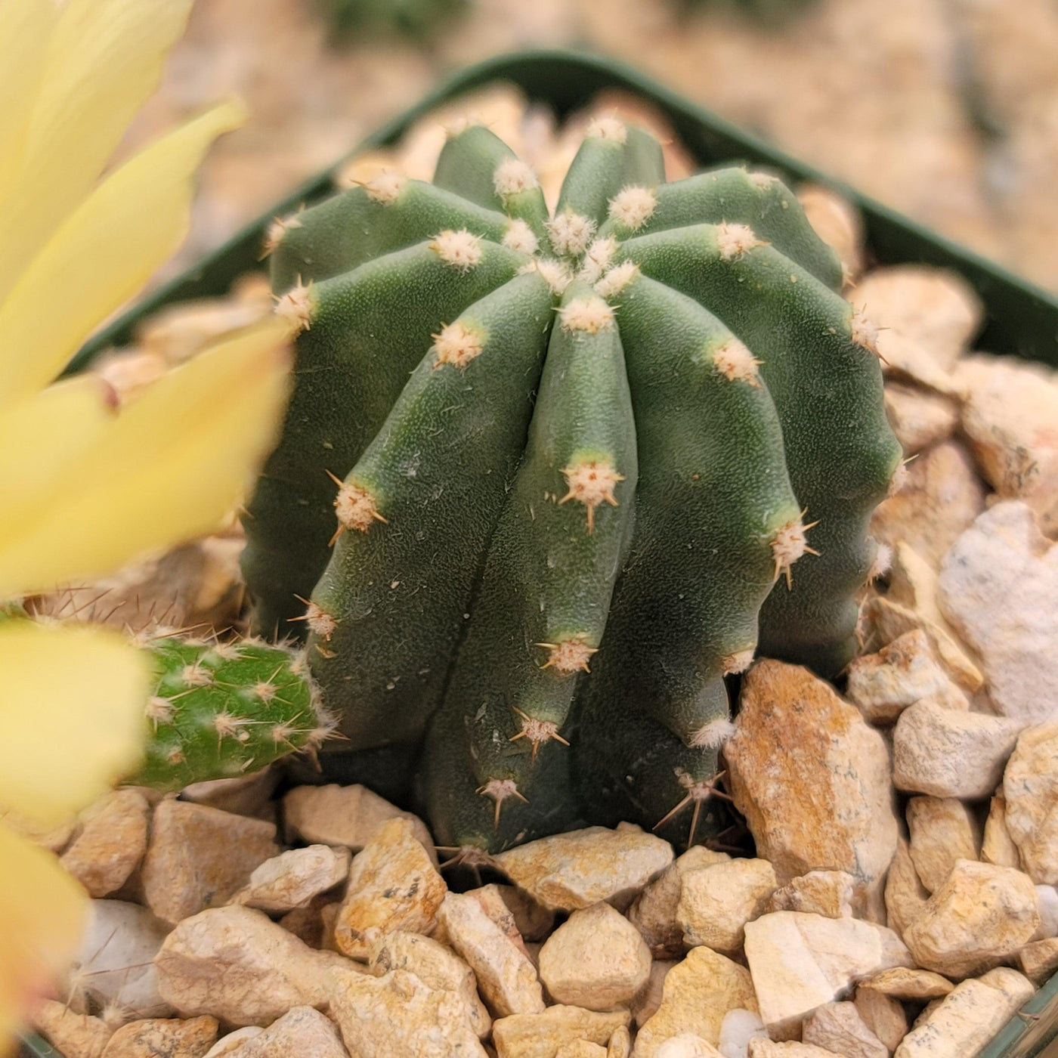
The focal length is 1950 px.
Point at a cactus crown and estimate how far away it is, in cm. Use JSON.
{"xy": [562, 473], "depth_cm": 12.9}
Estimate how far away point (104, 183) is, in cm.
10.7
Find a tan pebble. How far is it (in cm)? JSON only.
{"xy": [811, 779], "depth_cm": 15.4}
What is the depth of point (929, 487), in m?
0.179
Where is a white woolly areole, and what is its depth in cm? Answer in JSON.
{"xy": [592, 484], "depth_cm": 12.7}
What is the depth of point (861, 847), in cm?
15.2
